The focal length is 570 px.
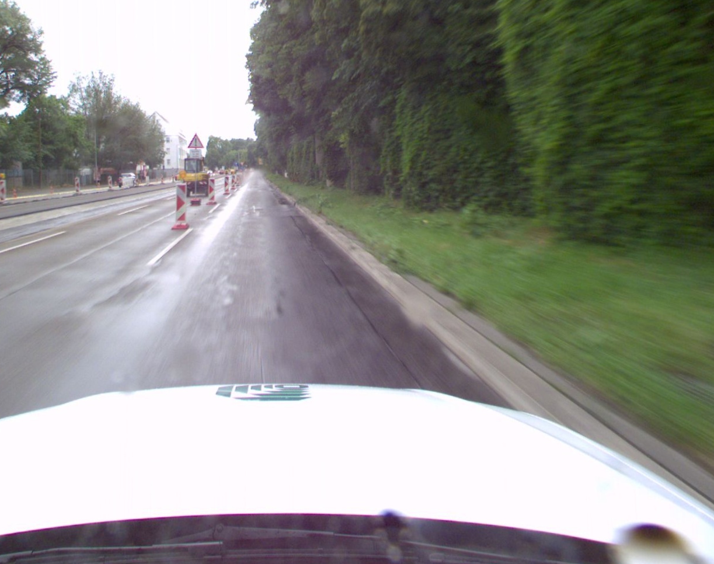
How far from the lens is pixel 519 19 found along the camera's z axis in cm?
870

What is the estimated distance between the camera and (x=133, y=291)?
288 inches

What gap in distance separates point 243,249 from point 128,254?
2.28 metres

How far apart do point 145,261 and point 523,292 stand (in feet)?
21.1

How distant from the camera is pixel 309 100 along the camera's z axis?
33779mm

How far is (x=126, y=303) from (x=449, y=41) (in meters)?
9.62

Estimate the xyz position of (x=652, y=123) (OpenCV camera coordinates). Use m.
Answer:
(3.69, -2.05, 7.79)

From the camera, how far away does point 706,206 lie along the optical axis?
26.2ft

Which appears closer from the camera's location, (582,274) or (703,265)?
(582,274)

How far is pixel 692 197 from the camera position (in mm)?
8176

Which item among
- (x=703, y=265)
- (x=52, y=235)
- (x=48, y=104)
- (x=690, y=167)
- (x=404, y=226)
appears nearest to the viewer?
(x=703, y=265)

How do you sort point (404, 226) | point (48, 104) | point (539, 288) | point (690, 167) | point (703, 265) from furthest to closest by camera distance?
1. point (48, 104)
2. point (404, 226)
3. point (690, 167)
4. point (703, 265)
5. point (539, 288)

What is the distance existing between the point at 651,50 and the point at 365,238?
5391mm

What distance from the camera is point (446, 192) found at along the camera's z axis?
14963 mm

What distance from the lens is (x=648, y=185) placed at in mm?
8055

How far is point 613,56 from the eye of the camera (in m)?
7.74

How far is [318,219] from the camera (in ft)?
52.3

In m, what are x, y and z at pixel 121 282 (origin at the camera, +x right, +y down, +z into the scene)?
(-3.43, 0.04, 7.86)

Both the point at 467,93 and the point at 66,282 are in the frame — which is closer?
the point at 66,282

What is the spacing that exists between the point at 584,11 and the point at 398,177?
38.8ft

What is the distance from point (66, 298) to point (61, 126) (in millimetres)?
73635

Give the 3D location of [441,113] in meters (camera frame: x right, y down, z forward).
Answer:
(2.02, -4.17, 14.29)
